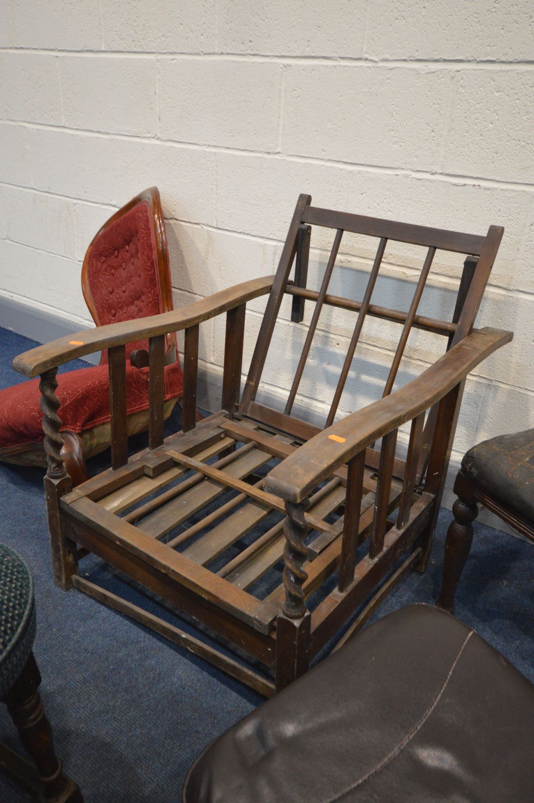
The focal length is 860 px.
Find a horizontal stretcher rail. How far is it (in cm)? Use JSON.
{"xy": [377, 312], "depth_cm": 219.0}
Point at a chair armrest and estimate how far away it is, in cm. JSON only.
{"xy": [135, 329], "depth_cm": 204.6}
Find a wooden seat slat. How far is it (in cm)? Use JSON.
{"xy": [154, 482], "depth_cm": 215.2}
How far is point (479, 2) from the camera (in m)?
2.031
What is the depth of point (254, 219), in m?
2.598
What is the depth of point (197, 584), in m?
1.806
